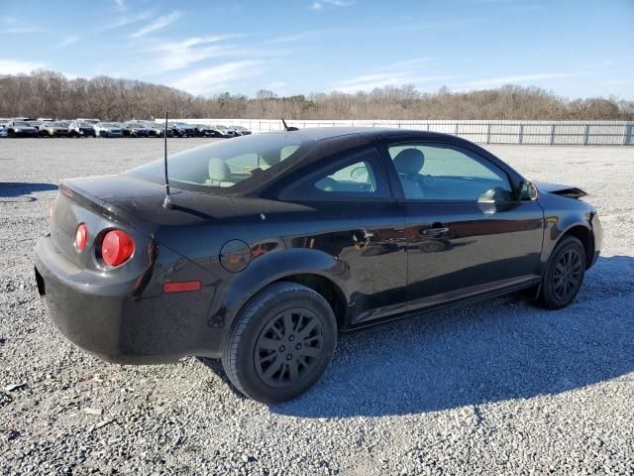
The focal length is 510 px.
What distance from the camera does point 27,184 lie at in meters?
12.2

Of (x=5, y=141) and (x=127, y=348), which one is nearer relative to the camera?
(x=127, y=348)

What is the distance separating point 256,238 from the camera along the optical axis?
8.94ft

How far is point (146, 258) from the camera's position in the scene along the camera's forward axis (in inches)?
97.3

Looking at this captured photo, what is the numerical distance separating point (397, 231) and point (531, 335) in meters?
1.55

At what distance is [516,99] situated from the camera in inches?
2785

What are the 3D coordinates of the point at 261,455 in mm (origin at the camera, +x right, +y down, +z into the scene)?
(-272, 1056, 2498)

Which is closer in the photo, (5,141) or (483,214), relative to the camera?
(483,214)

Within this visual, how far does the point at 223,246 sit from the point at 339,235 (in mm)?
724

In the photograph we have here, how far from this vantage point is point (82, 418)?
2.74 metres

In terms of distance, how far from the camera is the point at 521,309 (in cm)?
450

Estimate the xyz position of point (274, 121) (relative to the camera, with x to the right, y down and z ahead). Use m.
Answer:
(-5.00, -13.84, 61.16)

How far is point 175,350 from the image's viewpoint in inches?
104

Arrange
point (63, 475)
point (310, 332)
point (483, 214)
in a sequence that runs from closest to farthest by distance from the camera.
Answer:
point (63, 475) < point (310, 332) < point (483, 214)

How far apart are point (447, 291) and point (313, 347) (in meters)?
1.15

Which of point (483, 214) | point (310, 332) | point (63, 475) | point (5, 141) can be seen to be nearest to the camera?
point (63, 475)

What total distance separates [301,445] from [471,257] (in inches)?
72.7

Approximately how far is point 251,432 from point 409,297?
1.37 metres

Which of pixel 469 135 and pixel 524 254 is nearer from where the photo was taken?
pixel 524 254

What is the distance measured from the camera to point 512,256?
3979 millimetres

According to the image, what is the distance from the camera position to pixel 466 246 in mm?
3627

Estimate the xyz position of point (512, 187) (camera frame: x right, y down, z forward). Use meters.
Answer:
(1.54, -0.39, 4.06)

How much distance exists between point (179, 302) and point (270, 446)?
0.85 metres
